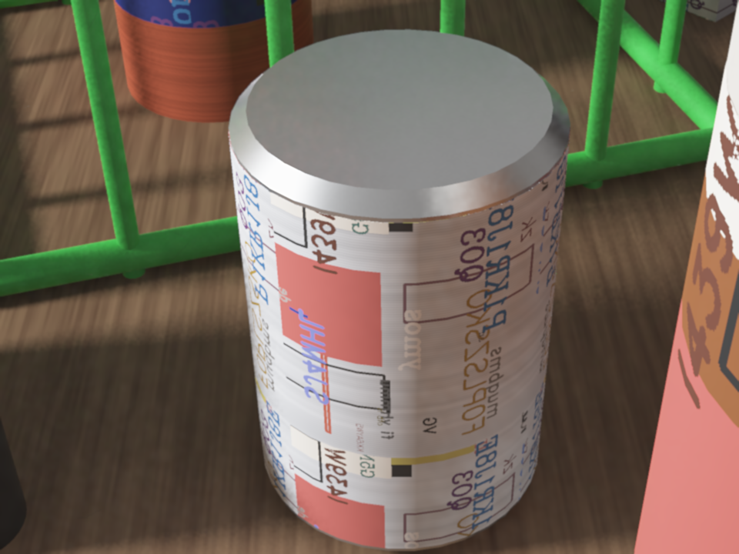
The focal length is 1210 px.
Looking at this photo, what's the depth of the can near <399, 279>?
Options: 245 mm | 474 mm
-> 245 mm
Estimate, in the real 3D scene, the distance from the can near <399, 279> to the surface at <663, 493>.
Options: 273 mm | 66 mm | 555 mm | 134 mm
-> 66 mm
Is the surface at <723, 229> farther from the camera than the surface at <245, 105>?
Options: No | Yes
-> No
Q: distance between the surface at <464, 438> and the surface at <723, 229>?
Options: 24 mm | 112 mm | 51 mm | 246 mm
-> 112 mm
